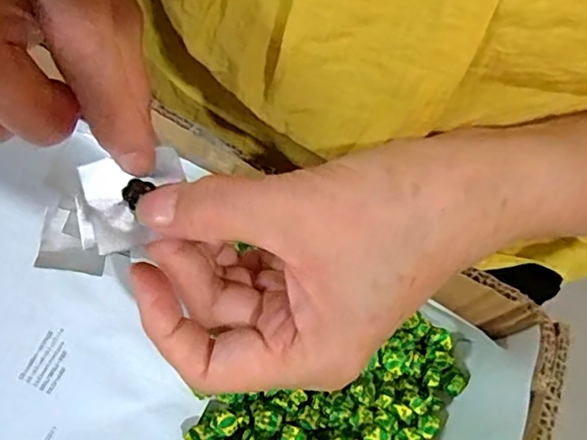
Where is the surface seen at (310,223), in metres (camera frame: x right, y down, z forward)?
(0.004, 0.002, 0.163)

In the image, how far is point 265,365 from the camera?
0.167m

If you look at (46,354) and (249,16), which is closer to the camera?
(249,16)

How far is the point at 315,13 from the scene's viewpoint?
0.600ft

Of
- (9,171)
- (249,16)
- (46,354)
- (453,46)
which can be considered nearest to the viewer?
(453,46)

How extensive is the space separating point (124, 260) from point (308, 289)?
134 mm

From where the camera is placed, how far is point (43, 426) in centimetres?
22.4

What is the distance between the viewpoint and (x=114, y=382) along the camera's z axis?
24.2 centimetres

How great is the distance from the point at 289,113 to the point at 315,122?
0.010 meters

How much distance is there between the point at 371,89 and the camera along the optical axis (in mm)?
197

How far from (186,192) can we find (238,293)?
0.134ft

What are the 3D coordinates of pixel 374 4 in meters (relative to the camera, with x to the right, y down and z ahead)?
(0.021, -0.060, 0.176)

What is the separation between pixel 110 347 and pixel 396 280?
150mm

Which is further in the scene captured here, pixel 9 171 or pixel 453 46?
pixel 9 171

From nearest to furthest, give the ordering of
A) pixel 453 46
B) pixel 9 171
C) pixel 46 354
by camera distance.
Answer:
pixel 453 46 → pixel 46 354 → pixel 9 171

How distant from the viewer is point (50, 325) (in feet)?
0.813

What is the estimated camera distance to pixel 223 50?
21.8 cm

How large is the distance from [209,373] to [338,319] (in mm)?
44

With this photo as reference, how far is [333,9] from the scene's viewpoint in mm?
181

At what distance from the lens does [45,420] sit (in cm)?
22.5

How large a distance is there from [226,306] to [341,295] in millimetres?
43

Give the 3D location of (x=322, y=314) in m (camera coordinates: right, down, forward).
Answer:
(0.008, 0.029, 0.167)

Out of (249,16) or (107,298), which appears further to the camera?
(107,298)
